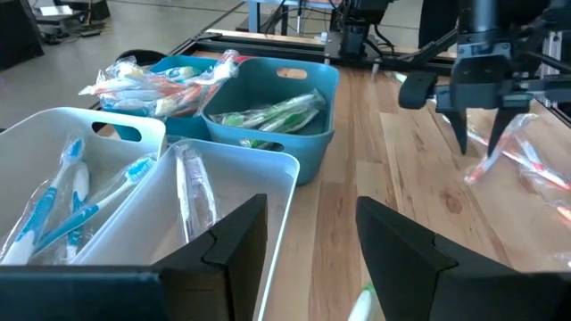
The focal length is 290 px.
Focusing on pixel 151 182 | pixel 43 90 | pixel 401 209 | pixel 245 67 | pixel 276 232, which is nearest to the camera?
pixel 151 182

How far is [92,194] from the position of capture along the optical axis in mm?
292

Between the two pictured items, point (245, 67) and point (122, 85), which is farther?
point (245, 67)

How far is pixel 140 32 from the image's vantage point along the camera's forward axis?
3.465m

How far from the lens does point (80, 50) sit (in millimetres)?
2973

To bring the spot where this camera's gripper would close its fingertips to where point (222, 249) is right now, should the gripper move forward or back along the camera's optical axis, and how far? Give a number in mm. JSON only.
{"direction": "back", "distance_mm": 44}

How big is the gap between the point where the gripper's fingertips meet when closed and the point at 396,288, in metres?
0.041

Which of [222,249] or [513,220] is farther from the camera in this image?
[513,220]

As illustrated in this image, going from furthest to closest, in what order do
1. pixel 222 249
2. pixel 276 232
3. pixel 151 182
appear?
pixel 276 232 → pixel 151 182 → pixel 222 249

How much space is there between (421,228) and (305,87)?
394 mm

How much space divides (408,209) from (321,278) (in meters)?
0.132

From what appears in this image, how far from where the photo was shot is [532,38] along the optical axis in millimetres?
295

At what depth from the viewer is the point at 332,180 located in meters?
0.348

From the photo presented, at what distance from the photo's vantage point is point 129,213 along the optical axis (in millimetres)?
223

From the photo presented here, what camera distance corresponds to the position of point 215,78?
1.229 feet

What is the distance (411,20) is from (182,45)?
3912 mm

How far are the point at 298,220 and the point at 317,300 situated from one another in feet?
0.276

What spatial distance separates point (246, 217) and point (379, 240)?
40 mm

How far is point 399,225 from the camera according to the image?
0.079 meters

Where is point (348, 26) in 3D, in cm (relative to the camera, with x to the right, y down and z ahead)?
(13.0, -29.1, 61.2)

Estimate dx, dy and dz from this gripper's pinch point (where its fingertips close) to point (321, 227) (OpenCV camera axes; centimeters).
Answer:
(2.4, 4.6, 18.1)

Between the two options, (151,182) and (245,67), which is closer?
(151,182)

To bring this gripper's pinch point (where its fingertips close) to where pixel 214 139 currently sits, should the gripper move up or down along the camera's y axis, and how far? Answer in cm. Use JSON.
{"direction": "up", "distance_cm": 4.3}

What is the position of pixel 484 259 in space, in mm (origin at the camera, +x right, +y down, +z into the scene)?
(43, 21, 62)

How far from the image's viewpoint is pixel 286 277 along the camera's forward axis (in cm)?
24.6

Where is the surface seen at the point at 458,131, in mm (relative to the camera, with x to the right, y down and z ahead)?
(225, -41, 378)

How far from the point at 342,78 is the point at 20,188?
20.64 inches
